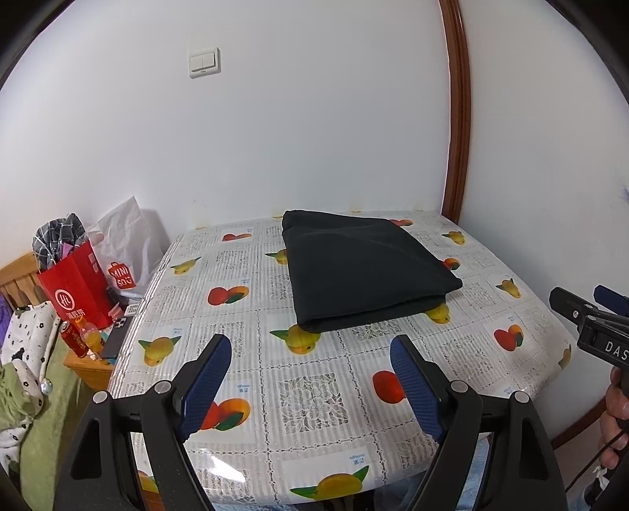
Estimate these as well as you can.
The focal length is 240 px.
Locate any table and estimate the distance from the camera (millimetres). (315,464), 195 mm
Which is more close to camera, the point at (331,407) or the point at (471,247)? Reply in plain English. From the camera's viewpoint, the closer of the point at (331,407) and the point at (471,247) is the point at (331,407).
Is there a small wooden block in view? no
How far away does the point at (461,390) sit from the point where this was shot? Reply in plain English. The camera is separated from the point at (461,390) by 67 mm.
